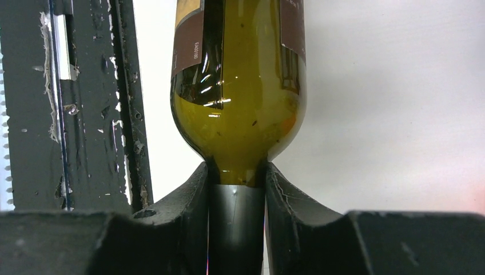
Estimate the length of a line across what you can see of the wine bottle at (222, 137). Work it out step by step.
Real size ≈ 5.5 cm
Opposite edges: (183, 137), (293, 137)
Apparent size = 293 - 183 = 110 px
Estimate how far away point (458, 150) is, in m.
0.232
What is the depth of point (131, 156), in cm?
24.3
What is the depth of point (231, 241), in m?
0.113
